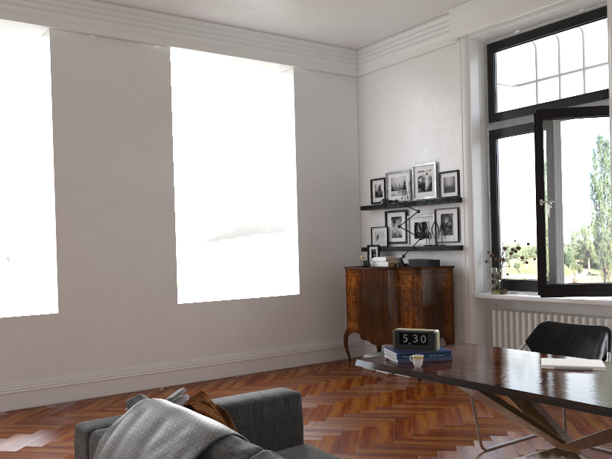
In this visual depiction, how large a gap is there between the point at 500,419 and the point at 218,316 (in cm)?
330

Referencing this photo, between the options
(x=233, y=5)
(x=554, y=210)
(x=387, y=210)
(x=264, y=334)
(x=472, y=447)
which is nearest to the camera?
(x=472, y=447)

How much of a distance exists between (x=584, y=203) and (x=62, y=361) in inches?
204

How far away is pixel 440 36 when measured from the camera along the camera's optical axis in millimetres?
7526

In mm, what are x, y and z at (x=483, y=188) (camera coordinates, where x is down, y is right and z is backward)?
(-443, 1946, -7363)

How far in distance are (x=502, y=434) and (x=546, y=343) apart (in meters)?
0.79

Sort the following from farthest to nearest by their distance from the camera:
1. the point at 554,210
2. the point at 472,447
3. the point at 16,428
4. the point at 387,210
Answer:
1. the point at 387,210
2. the point at 554,210
3. the point at 16,428
4. the point at 472,447

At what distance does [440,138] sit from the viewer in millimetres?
7592

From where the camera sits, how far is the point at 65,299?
6.40 m

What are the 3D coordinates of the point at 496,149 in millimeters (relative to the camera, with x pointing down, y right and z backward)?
(-869, 2075, -7322)

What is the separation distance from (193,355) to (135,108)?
2.72 meters

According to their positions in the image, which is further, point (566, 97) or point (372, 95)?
point (372, 95)

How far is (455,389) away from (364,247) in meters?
2.58

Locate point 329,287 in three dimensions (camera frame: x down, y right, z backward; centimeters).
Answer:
(73, 29, -835)

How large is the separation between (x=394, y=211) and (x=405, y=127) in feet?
3.34

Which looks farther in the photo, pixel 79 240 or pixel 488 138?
pixel 488 138

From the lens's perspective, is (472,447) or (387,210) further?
(387,210)

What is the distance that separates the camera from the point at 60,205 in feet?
21.0

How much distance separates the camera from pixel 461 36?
7.32 m

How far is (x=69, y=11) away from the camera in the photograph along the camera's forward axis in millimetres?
6489

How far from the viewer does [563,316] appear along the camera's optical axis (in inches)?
256

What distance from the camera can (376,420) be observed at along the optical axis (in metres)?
5.47

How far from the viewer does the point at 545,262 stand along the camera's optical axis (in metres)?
6.22
